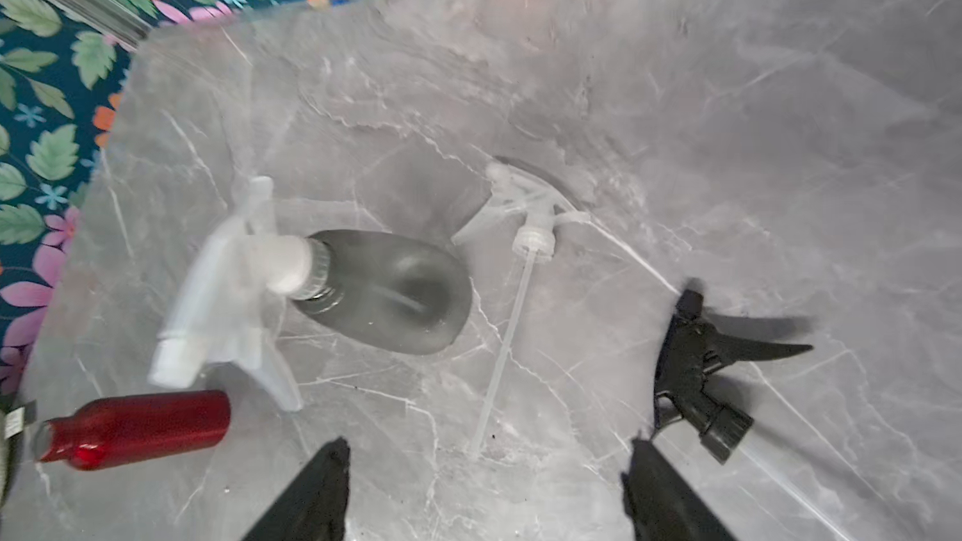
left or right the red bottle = left
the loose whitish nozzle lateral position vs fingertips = right by 42 mm
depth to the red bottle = 332 mm
